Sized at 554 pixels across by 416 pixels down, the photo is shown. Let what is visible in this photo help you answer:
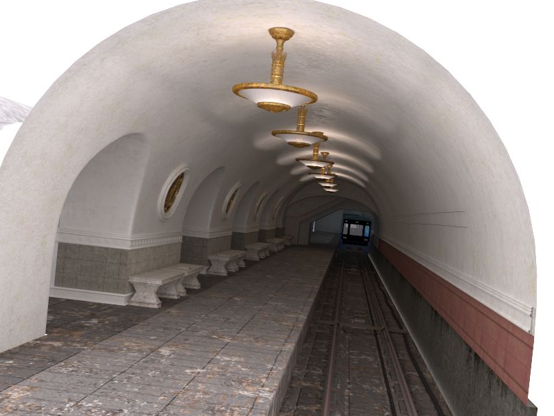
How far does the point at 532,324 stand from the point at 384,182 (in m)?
14.4

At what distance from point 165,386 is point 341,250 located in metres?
37.3

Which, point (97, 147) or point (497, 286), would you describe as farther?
point (97, 147)

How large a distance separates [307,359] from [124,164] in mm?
5298

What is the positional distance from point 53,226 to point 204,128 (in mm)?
4205

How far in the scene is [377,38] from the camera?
643 centimetres

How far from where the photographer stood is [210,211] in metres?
16.6

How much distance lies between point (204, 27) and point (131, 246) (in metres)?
4.97

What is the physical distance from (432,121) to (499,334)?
9.26 feet

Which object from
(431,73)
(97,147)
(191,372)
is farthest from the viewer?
(97,147)

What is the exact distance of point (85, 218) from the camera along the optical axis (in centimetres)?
1077

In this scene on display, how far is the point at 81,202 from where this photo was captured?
10.8 m

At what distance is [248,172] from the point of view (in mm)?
18403

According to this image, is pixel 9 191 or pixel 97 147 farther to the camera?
pixel 97 147

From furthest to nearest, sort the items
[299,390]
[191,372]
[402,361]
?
1. [402,361]
2. [299,390]
3. [191,372]

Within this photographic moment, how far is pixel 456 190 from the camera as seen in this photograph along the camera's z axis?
9022 mm

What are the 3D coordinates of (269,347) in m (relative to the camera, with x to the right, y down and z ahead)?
(-0.11, 1.94, 8.47)

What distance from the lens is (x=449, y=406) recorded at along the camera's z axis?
994cm

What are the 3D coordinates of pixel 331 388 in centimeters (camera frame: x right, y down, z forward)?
(90, 298, 996)

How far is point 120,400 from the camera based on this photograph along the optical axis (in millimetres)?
5689

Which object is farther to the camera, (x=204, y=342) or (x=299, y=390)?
(x=299, y=390)

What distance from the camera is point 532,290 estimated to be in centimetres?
585

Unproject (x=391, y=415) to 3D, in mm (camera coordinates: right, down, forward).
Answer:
(1800, 3271, 9495)
